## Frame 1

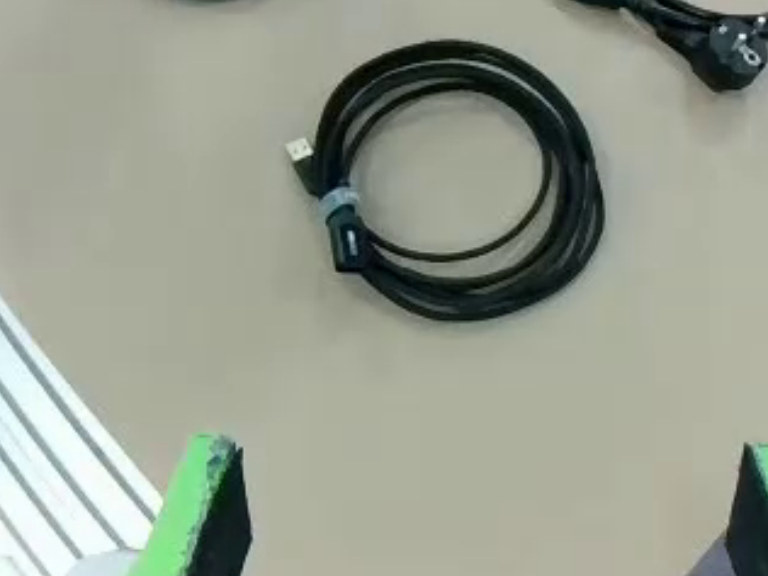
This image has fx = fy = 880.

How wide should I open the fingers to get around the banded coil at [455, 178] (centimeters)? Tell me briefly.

Side to side, the width of the banded coil at [455, 178] is about 14.9 cm.

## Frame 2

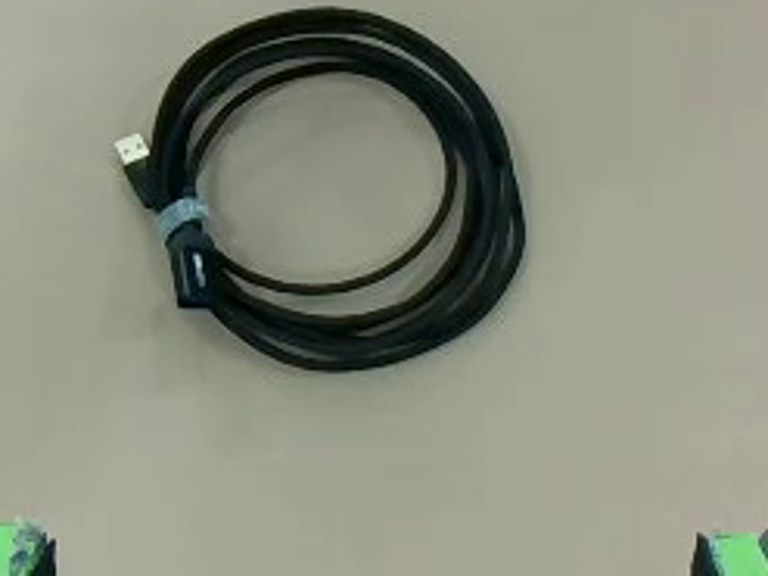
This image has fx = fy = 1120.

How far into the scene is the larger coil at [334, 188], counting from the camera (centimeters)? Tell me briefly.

The larger coil at [334, 188] is at a depth of 47.5 cm.

